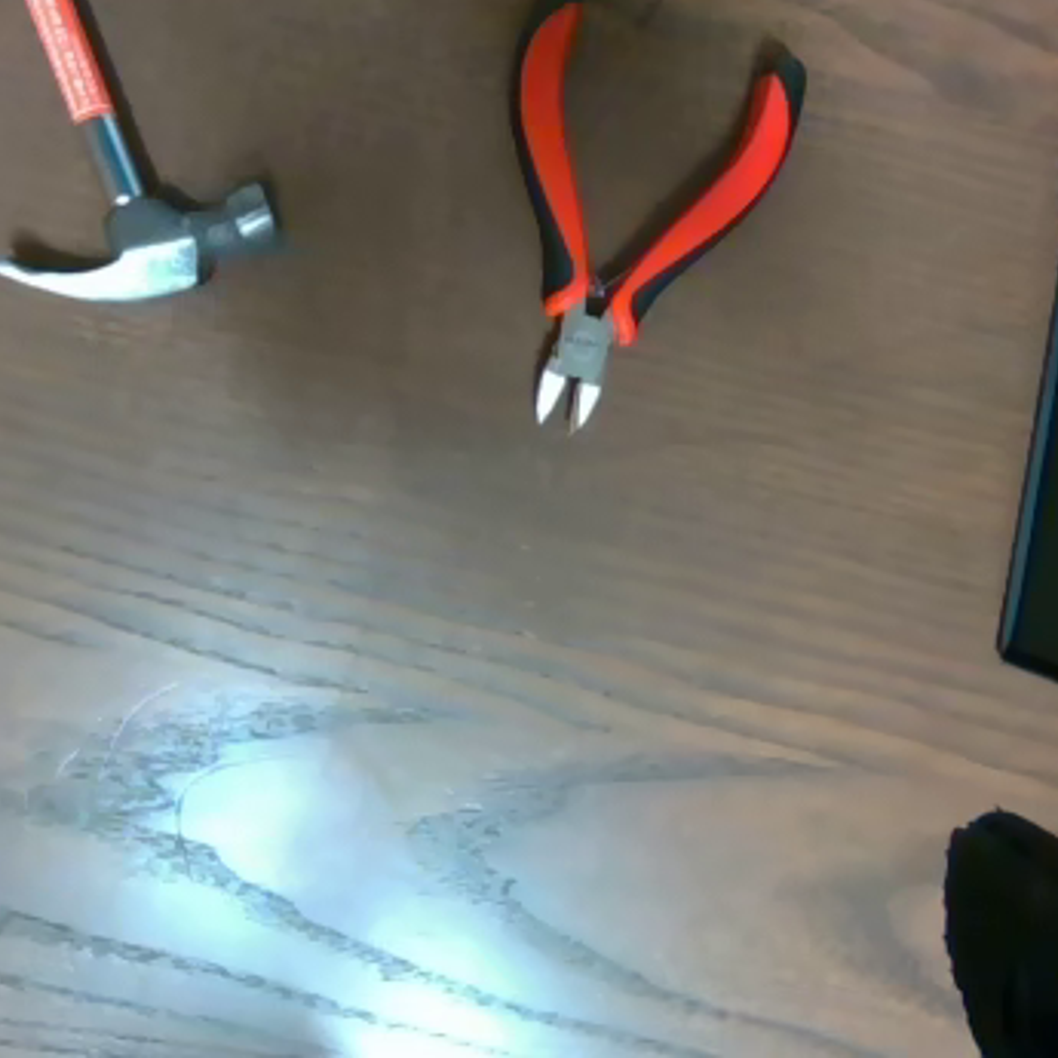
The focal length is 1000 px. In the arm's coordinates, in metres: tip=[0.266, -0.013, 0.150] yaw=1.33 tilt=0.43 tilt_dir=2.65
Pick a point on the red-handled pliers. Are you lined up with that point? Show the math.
Red-handled pliers: at (694, 225)
Going straight down, the gripper lands at: (399, 613)
Gap right in the picture ≈ 0.071 m
Gap up in the picture ≈ 0.098 m
Picture right, in the arm's axes = (cos(yaw), sin(yaw)) = (cos(1.33), sin(1.33)) = (0.238, 0.971)
Picture up, in the arm's axes = (-sin(yaw), cos(yaw)) = (-0.971, 0.238)
Move = gap right × picture right + gap up × picture up = 0.071 × (0.238, 0.971) + 0.098 × (-0.971, 0.238) = (-0.078, 0.092) m
Target = tip + move = (0.266, -0.013) + (-0.078, 0.092) = (0.188, 0.079) m
Length of the move = √((-0.078)² + 0.092²) = 0.121 m
Lined up (within 0.02 m)? 0.121 ≥ 0.02, so no
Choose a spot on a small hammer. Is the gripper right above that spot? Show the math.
Small hammer: at (127, 231)
Going straight down, the gripper lands at: (399, 613)
Gap right in the picture ≈ -0.066 m
Gap up in the picture ≈ 0.091 m
Picture right, in the arm's axes = (cos(yaw), sin(yaw)) = (cos(1.33), sin(1.33)) = (0.238, 0.971)
Picture up, in the arm's axes = (-sin(yaw), cos(yaw)) = (-0.971, 0.238)
Move = gap right × picture right + gap up × picture up = -0.066 × (0.238, 0.971) + 0.091 × (-0.971, 0.238) = (-0.104, -0.042) m
Target = tip + move = (0.266, -0.013) + (-0.104, -0.042) = (0.162, -0.055) m
Length of the move = √((-0.104)² + (-0.042)²) = 0.112 m
Lined up (within 0.02 m)? 0.112 ≥ 0.02, so no
